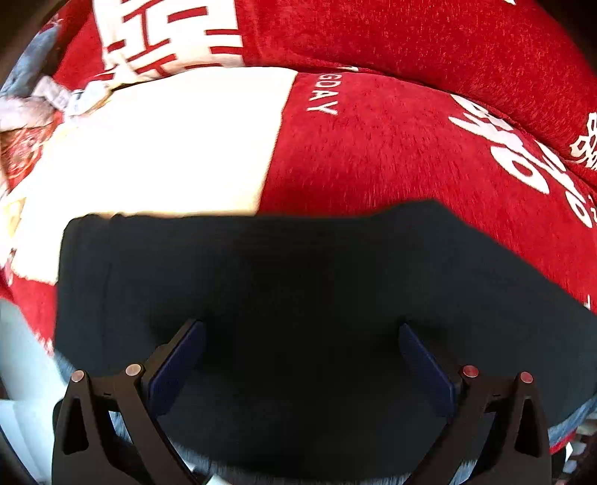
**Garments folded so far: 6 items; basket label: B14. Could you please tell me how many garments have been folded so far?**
So far, 6 items have been folded.

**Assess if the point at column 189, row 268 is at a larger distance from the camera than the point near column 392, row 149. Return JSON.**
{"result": false}

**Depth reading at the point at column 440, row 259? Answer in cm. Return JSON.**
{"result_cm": 10.6}

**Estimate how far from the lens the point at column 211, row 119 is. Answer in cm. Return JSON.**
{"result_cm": 20.1}

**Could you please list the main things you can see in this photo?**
Black cloth, red-and-white patterned fabric, gripper fingers

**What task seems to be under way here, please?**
Handling or folding cloth

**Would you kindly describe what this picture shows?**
Two dark gripper fingers reach over a black cloth lying on red fabric with white patterns and lettering.

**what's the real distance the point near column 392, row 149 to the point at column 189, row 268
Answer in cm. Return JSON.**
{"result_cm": 17.5}

